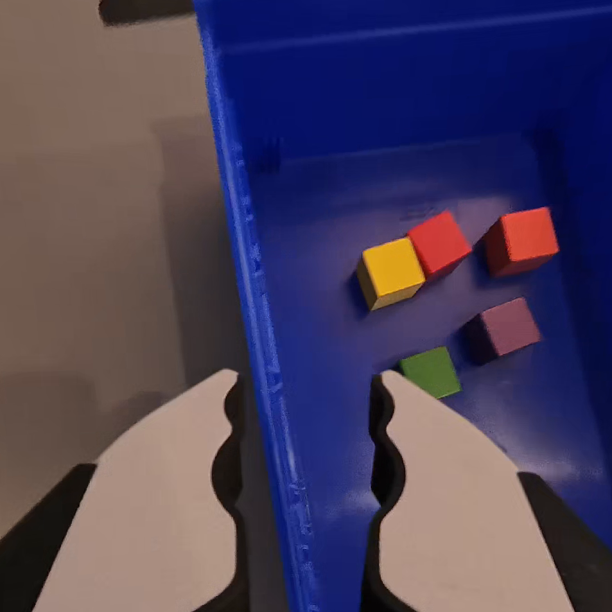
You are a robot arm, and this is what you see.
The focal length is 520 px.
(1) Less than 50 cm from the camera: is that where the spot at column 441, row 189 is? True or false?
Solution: true
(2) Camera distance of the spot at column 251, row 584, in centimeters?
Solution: Seen from the camera, the spot at column 251, row 584 lies at a depth of 24.5 cm.
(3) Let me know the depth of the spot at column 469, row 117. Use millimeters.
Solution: The estimated depth of the spot at column 469, row 117 from the camera is 308 mm.
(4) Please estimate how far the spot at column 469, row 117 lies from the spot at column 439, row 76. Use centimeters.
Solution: Taking depth into account, the spot at column 469, row 117 and the spot at column 439, row 76 are 4.1 cm apart.
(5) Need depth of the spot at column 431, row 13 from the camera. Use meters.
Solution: Relative to the camera, the spot at column 431, row 13 sits at a depth of 0.242 m.
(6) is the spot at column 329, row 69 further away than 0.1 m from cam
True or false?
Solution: true
